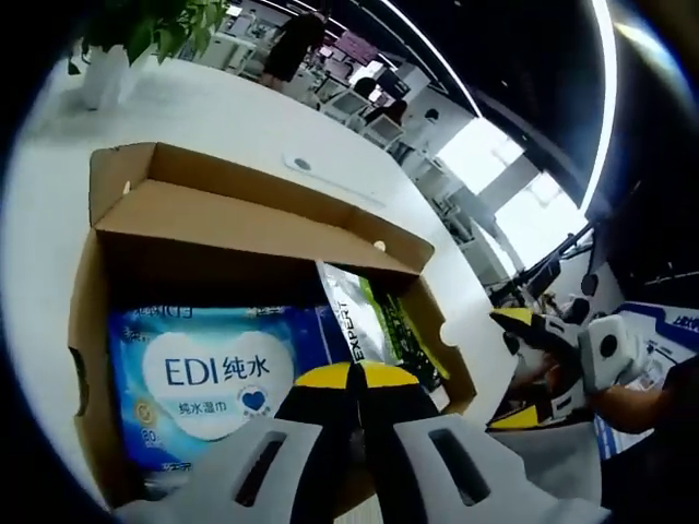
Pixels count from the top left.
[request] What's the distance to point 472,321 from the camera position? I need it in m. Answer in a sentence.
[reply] Point 472,321 lies at roughly 0.516 m from the camera.
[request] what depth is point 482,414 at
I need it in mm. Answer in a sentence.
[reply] The camera is separated from point 482,414 by 313 mm.
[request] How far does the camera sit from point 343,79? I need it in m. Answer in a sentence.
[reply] From the lens, point 343,79 is about 2.627 m away.
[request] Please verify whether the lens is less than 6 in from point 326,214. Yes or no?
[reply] no
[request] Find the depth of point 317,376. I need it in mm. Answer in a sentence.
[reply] Seen from the camera, point 317,376 lies at a depth of 90 mm.
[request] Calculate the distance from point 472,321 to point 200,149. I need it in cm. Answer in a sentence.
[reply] A straight line from point 472,321 to point 200,149 would be 67.0 cm long.
